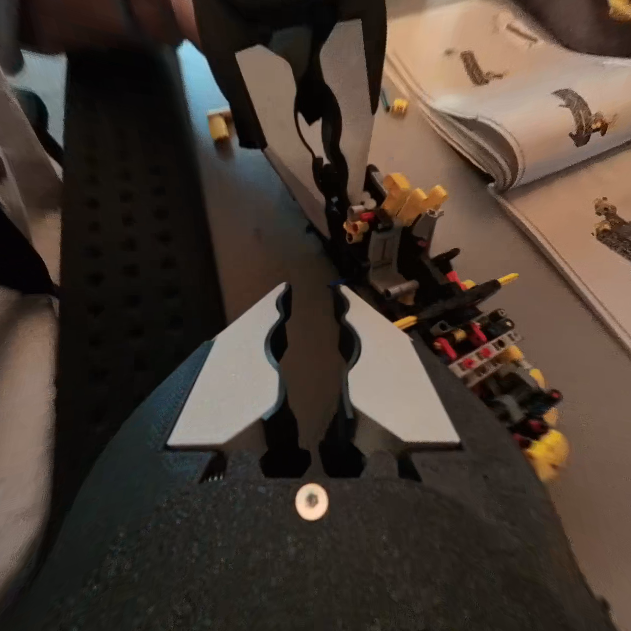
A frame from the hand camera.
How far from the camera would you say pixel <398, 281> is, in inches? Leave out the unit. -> 6.8
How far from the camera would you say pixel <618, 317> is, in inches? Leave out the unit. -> 8.1
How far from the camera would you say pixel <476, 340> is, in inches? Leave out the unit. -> 6.0
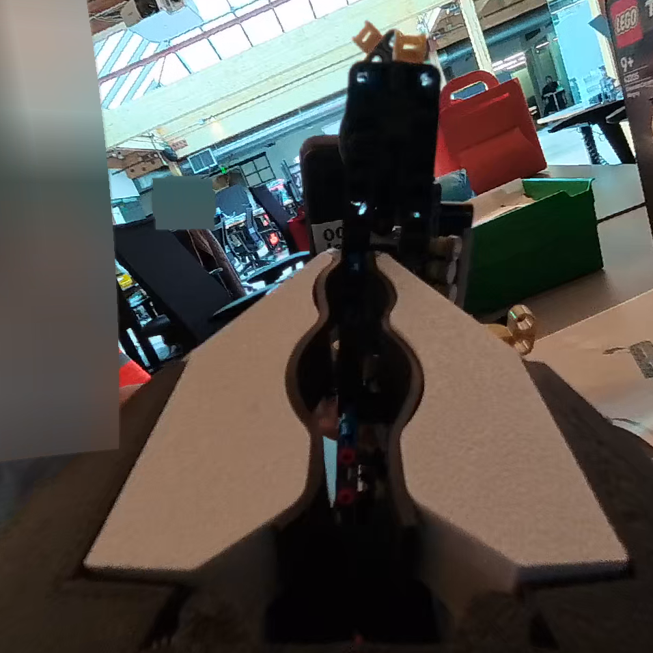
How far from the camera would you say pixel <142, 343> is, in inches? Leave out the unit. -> 148.9
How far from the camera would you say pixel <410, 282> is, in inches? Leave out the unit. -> 4.6
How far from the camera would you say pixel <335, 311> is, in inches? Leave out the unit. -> 5.2
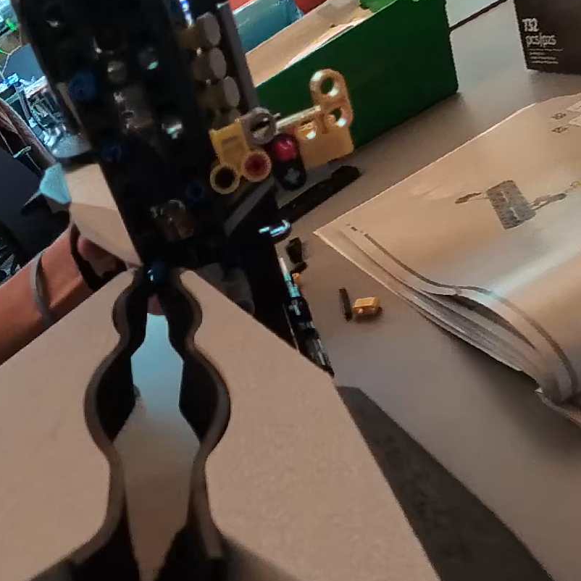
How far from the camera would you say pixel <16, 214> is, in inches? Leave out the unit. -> 54.2
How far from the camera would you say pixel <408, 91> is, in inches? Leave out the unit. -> 23.3
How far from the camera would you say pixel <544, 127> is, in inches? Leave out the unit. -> 18.5
